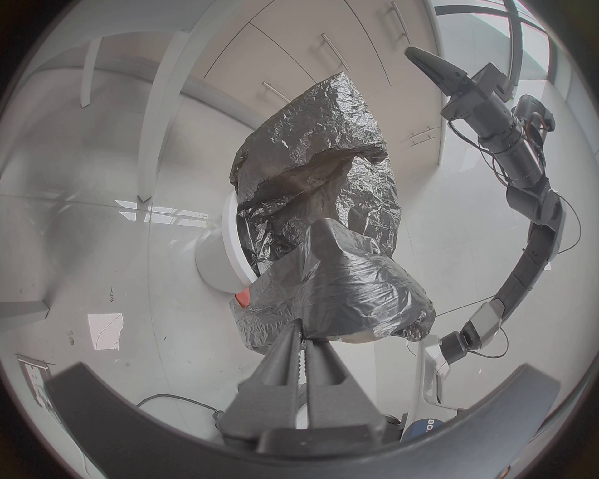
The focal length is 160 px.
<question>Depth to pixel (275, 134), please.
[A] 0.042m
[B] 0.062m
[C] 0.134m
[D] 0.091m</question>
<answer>C</answer>
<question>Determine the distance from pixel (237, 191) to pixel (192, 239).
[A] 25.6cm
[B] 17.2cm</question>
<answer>A</answer>
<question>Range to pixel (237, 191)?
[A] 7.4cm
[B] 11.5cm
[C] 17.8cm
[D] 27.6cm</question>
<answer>C</answer>
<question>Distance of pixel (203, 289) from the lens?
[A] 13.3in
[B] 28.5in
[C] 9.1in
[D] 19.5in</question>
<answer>A</answer>
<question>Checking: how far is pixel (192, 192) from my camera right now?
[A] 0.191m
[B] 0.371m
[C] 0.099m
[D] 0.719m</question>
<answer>B</answer>
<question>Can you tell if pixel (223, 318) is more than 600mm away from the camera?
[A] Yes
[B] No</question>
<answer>B</answer>
